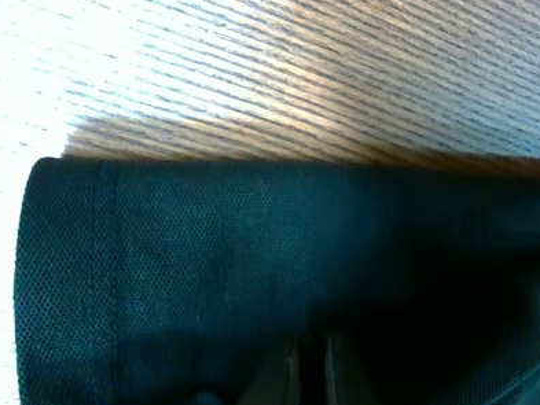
Along the viewing direction, how far away is the spot at pixel (17, 147)? Reply in plain English. -> Measured from the camera, the spot at pixel (17, 147) is 120 mm away.
what is distance of the spot at pixel (444, 153) to the camera
Reply in plain English. -> The spot at pixel (444, 153) sits 124 mm from the camera.
Would you say the spot at pixel (412, 3) is behind the spot at pixel (482, 175), depth-wise, from the camera's view? -> No.
How far apart are the spot at pixel (153, 258) and the spot at pixel (412, 3) in real space, point to point? Reply in plain English. -> Straight-line distance, the spot at pixel (153, 258) to the spot at pixel (412, 3): 91 mm.
Quick check: how far is the spot at pixel (444, 153) from the spot at pixel (125, 231)? Reply in plain English. -> The segment joining the spot at pixel (444, 153) and the spot at pixel (125, 231) has a length of 88 mm.
What distance separates the spot at pixel (125, 231) from the camera? Reply in plain English. -> The spot at pixel (125, 231) sits 113 mm from the camera.
Does the gap between the lens and the spot at pixel (153, 258) exceed 200 mm? -> No.
